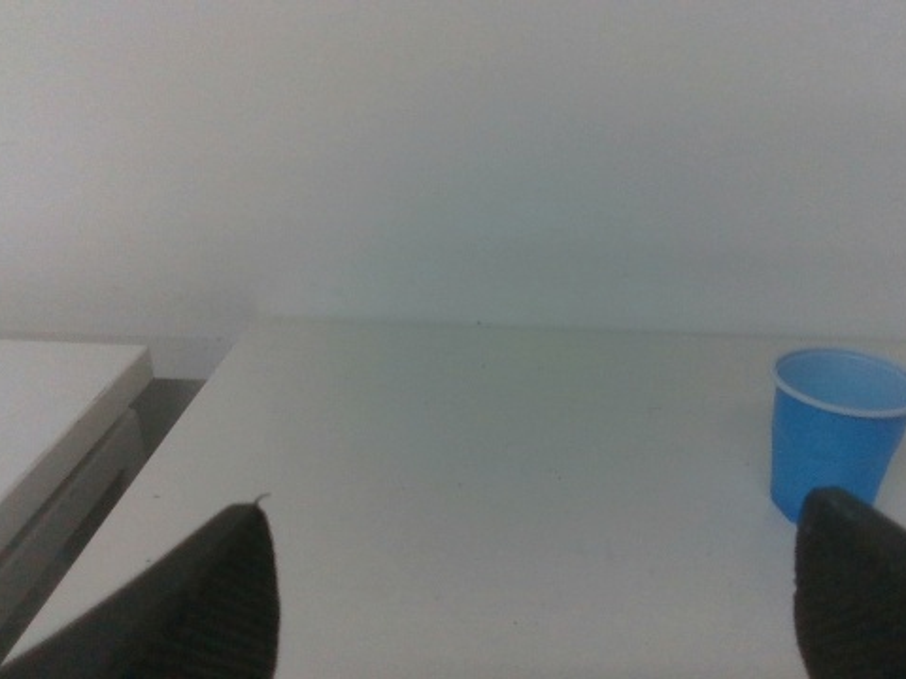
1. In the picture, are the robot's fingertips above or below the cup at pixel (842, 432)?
below
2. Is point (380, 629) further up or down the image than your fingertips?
down
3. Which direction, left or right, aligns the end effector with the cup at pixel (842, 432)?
right
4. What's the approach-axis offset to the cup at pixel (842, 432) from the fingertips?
~25.3 centimetres
